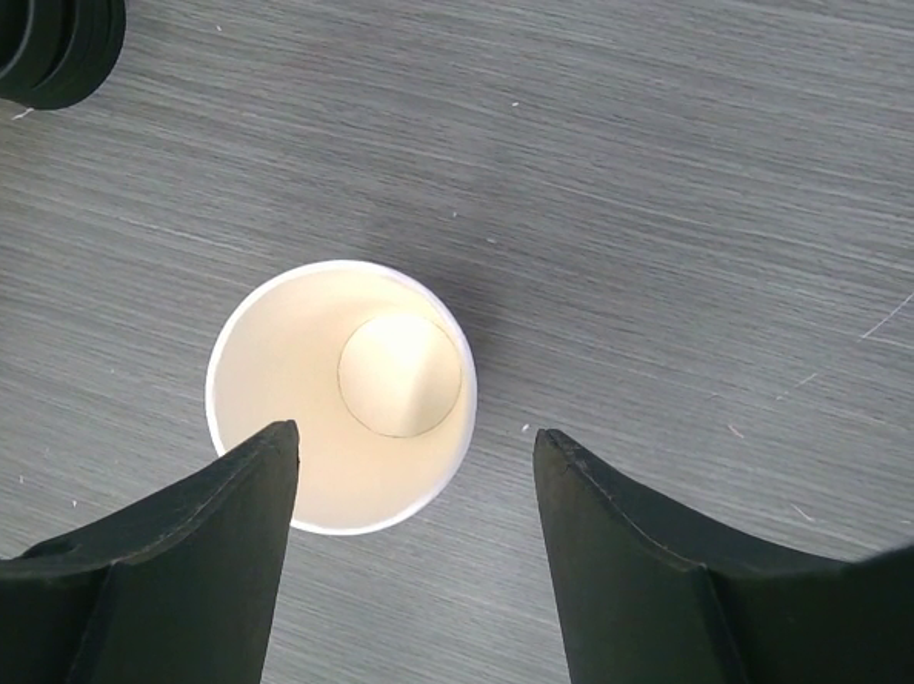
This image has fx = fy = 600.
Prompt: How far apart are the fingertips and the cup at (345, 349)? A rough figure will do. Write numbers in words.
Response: fifteen centimetres

